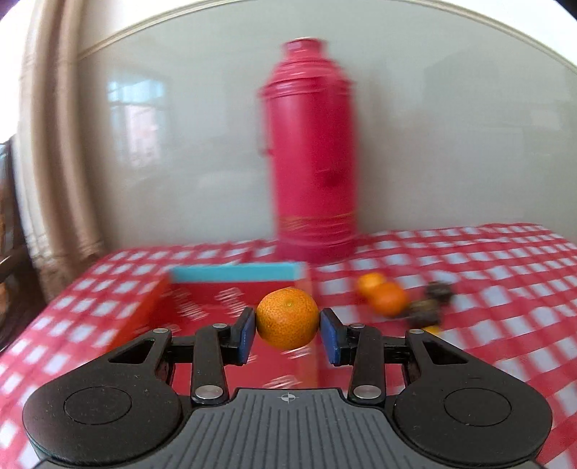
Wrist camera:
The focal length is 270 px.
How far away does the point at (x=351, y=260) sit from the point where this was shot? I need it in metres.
0.424
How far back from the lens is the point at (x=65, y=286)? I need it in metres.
0.472
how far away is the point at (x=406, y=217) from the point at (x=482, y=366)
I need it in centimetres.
52.6
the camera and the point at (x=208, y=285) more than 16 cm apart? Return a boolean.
true
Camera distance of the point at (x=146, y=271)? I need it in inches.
17.1
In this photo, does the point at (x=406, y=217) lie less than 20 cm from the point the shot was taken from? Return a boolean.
false
